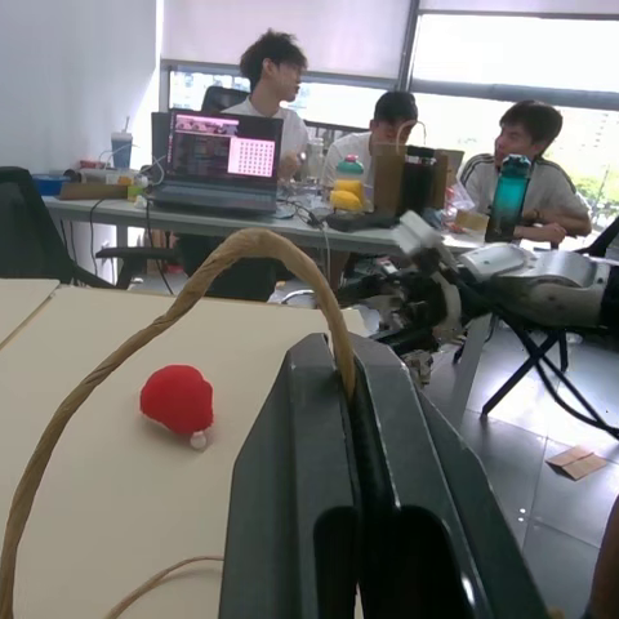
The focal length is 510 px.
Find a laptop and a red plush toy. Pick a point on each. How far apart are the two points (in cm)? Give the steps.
Laptop: at (222, 155), depth ≈ 142.9 cm
Red plush toy: at (177, 396), depth ≈ 43.3 cm
Gap across the image ≈ 51.7 cm
Depth gap = 142.9 − 43.3 = 99.6 cm
Total distance = √(gap across the image² + depth gap²) = √(51.7² + 99.6²) = 112.2 cm
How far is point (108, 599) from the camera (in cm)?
28.6
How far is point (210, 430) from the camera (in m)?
0.442
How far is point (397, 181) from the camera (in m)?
1.295
